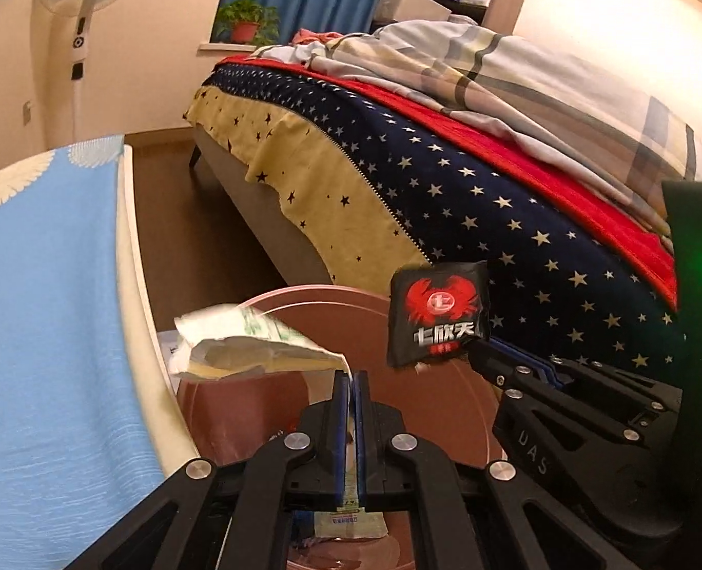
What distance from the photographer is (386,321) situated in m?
0.31

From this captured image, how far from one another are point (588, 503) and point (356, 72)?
56.1 centimetres

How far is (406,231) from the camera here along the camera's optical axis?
0.30m

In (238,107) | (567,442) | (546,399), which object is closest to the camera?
(567,442)

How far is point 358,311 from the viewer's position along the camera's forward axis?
306 millimetres

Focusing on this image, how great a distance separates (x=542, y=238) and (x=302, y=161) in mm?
324

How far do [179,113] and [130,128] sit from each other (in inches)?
9.81

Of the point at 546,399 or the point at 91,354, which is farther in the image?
the point at 91,354

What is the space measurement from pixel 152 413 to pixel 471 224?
247 mm

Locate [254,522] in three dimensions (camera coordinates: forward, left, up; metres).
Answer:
(0.047, 0.019, -0.047)

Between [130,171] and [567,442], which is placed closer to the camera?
[567,442]

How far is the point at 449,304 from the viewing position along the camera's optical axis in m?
0.19

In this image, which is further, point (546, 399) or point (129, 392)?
point (129, 392)

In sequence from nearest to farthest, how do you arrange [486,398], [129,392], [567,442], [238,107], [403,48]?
[567,442], [129,392], [486,398], [403,48], [238,107]

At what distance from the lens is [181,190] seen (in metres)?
0.96

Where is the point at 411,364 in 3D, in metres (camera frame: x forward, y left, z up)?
(0.182, -0.036, -0.047)

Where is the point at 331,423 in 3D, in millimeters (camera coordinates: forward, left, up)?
(90, 6, -42)

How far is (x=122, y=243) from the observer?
0.673 feet

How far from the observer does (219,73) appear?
2.424ft

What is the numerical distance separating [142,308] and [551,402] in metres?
0.23

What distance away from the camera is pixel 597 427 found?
74mm

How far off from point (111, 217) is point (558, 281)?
0.37m

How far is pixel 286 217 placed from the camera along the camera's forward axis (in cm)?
48.1
